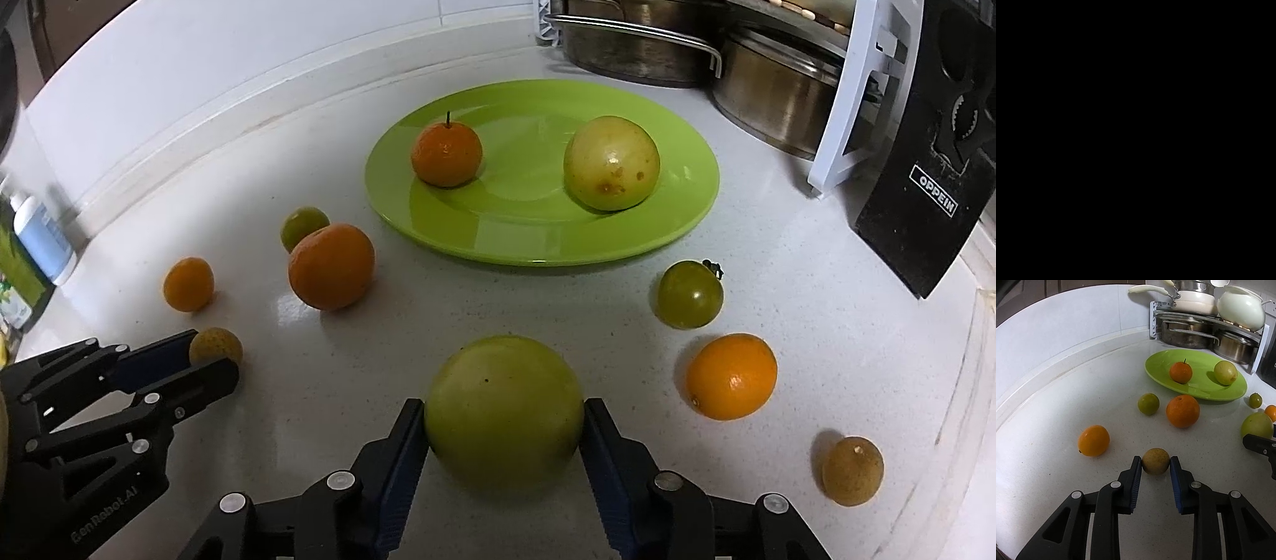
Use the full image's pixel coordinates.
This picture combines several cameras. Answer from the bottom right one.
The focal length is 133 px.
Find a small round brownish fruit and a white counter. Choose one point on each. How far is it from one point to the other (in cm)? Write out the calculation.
Small round brownish fruit: at (1155, 461), depth ~ 10.7 cm
White counter: at (1049, 413), depth ~ 18.4 cm
Gap in the image plane ~ 20.0 cm
Depth gap = 18.4 - 10.7 = 7.7 cm
Straight-line distance = sqrt(gap in the image plane**2 + depth gap**2) = sqrt(20.0**2 + 7.7**2) = 21.4 cm
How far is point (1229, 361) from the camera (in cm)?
20.6
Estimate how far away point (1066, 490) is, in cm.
10.8
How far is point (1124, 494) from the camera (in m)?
0.068
